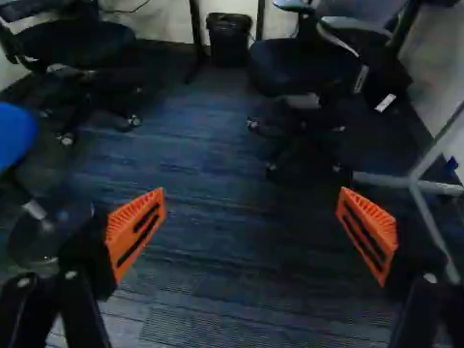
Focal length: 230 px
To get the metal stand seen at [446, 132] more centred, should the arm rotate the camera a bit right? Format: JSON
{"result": "yes"}
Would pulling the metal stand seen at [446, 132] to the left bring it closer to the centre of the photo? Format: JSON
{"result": "yes"}
